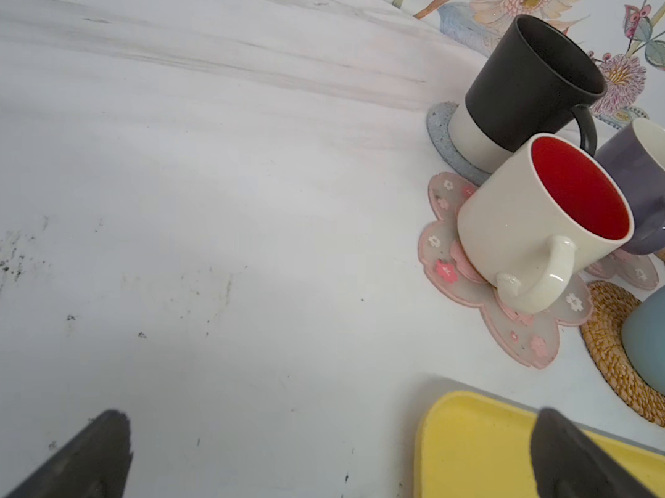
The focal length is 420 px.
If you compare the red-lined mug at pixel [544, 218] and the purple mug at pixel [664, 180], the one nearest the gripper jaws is the red-lined mug.
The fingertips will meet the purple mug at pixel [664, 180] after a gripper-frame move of 271 mm right, 49 mm down and 240 mm forward.
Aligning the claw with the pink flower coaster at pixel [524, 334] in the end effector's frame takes 139 mm right and 124 mm down.
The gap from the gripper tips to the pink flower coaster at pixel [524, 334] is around 245 mm.
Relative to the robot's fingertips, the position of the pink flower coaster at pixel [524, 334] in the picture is higher.
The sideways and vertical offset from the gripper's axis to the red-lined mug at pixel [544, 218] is 133 mm right and 36 mm down.
